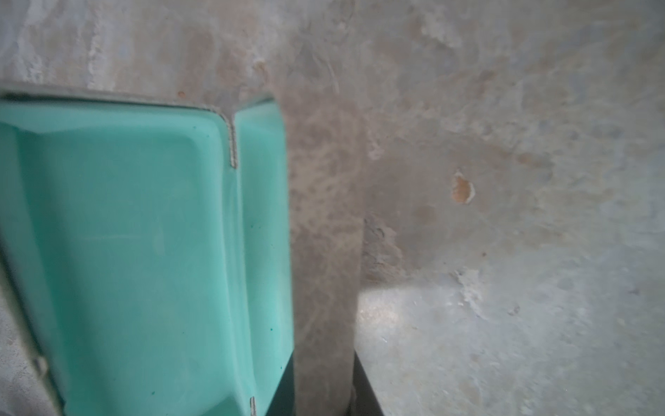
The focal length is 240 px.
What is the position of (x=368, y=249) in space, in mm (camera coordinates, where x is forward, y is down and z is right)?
(108, 18, 16)

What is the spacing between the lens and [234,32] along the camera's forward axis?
0.316ft

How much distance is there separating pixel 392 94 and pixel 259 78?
0.178 feet

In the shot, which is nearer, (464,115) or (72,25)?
(464,115)

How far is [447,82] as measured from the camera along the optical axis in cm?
8.8

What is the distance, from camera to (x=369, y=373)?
12.5 centimetres

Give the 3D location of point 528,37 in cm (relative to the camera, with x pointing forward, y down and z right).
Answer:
(8.1, -5.1, 6.3)

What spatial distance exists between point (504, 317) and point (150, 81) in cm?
18.8

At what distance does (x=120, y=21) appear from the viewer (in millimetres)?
104

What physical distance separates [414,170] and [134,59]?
134 mm

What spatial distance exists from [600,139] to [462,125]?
4.3 cm

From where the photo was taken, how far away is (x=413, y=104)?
9.1 cm

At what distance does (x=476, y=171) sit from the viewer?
0.09 meters

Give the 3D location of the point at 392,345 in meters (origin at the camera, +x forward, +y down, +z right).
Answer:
(0.119, 0.065, 0.030)

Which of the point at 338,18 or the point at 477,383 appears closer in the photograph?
the point at 338,18

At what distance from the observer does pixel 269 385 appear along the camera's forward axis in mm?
124

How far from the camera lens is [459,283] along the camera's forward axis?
10.5 centimetres

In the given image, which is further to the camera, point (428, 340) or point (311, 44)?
point (428, 340)

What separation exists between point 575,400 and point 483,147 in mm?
116

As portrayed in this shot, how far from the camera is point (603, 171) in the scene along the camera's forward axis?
8.6 cm

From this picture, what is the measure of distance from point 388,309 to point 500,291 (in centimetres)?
4.8
